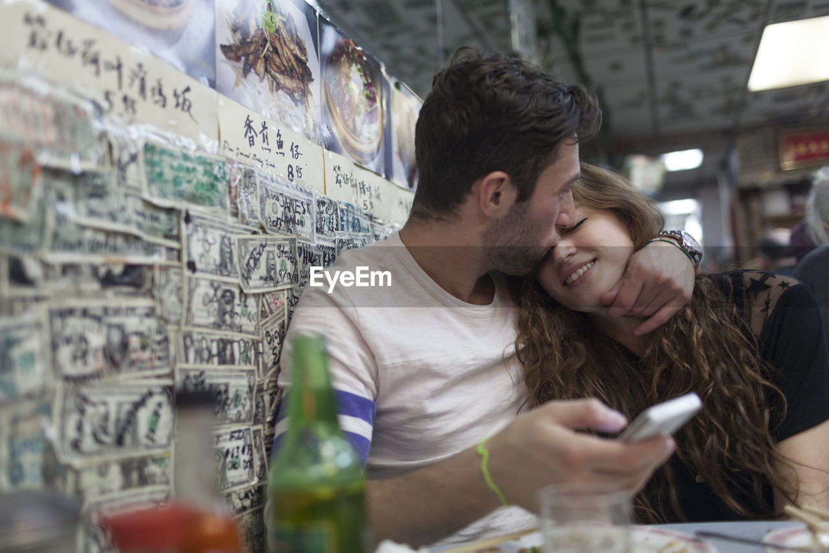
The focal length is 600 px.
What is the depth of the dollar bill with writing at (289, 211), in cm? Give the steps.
Endpoints: (257, 173), (312, 242)
Physical size ~ 19.4 cm
Size in the image = sqrt((312 - 257)**2 + (242 - 173)**2) = 88 px
Depth = focal length * physical size / size in the image = 600 * 19.4 / 88 = 132.3 cm
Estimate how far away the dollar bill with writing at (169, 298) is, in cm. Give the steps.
Endpoints: (168, 265), (167, 323)
Physical size ~ 9.1 cm
Size in the image = sqrt((168 - 167)**2 + (323 - 265)**2) = 58 px
Depth = focal length * physical size / size in the image = 600 * 9.1 / 58 = 94.1 cm
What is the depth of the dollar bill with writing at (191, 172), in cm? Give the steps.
Endpoints: (143, 169), (228, 182)
Physical size ~ 14.5 cm
Size in the image = sqrt((228 - 143)**2 + (182 - 169)**2) = 86 px
Depth = focal length * physical size / size in the image = 600 * 14.5 / 86 = 101.2 cm
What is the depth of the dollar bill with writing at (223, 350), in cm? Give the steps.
Endpoints: (178, 346), (260, 350)
Physical size ~ 14.5 cm
Size in the image = sqrt((260 - 178)**2 + (350 - 346)**2) = 82 px
Depth = focal length * physical size / size in the image = 600 * 14.5 / 82 = 106.1 cm
